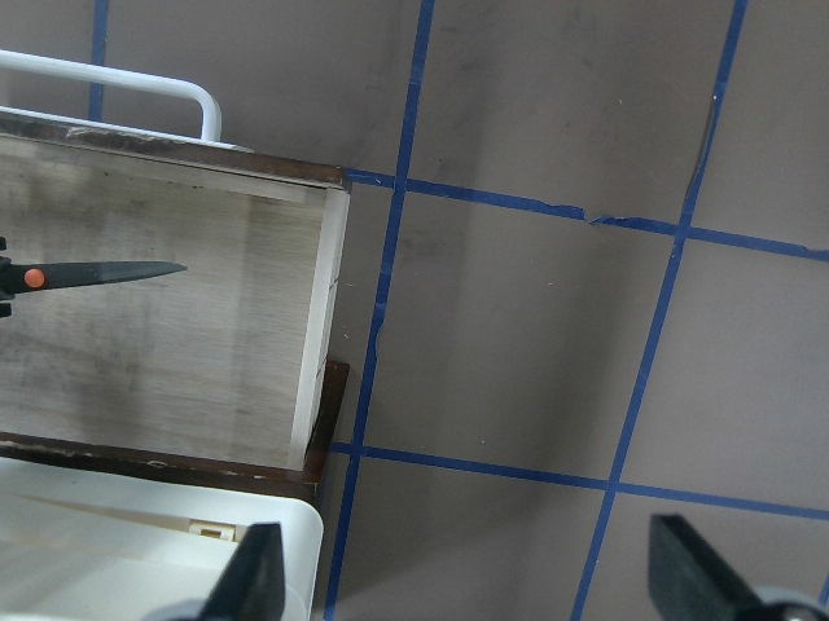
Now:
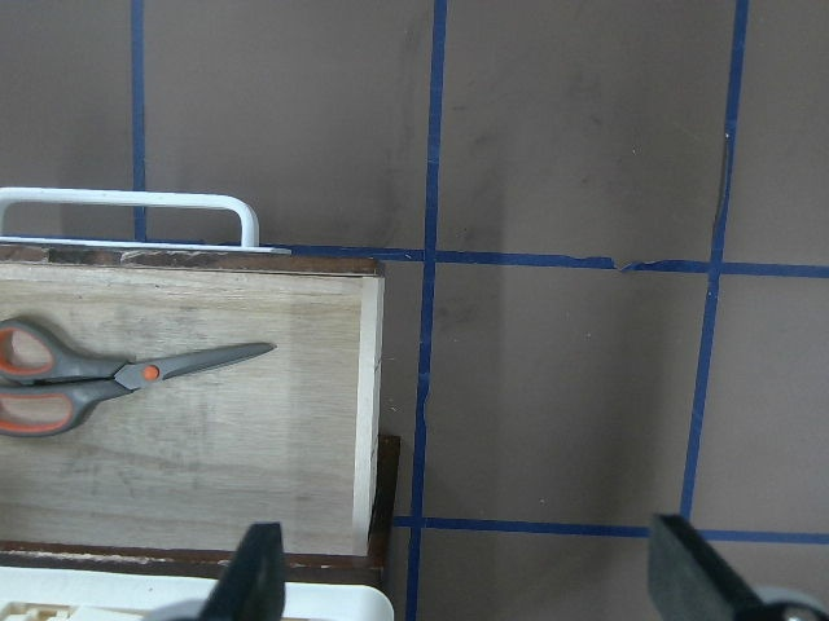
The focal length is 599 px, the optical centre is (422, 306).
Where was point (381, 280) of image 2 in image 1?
[346, 195]
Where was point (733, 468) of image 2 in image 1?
[670, 429]
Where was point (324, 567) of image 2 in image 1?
[257, 477]
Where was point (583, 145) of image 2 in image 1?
[571, 87]
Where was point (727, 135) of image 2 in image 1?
[715, 96]
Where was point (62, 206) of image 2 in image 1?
[11, 80]
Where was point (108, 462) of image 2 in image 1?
[40, 354]
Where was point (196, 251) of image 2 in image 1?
[150, 137]
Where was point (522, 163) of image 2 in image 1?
[506, 98]
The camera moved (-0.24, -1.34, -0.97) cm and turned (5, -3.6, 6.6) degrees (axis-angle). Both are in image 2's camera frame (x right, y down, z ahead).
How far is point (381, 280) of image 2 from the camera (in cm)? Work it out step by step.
In image 1: (346, 195)
Lens distortion: small
Corrected for the turn = (346, 195) rotated by (-5, 3.6, -6.6) degrees = (376, 256)
Disparity in y = 256 - 280 = -24 px
Pixels from centre = 256 - 306 = -50 px
Depth = (focal length * move down - pixels from centre * move ahead) / disparity = (599 * (-1.34) - (-50) * (-0.97)) / (-24) = (-802.66 - 48.5) / (-24) = -851.16 / (-24) = 35.5 cm
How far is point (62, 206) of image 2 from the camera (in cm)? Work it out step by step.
In image 1: (11, 80)
Lens distortion: small
Corrected for the turn = (11, 80) rotated by (-5, 3.6, -6.6) degrees = (55, 188)
Disparity in y = 188 - 206 = -18 px
Pixels from centre = 188 - 306 = -118 px
Depth = (focal length * move down - pixels from centre * move ahead) / disparity = (599 * (-1.34) - (-118) * (-0.97)) / (-18) = (-802.66 - 114.46) / (-18) = -917.12 / (-18) = 51.0 cm
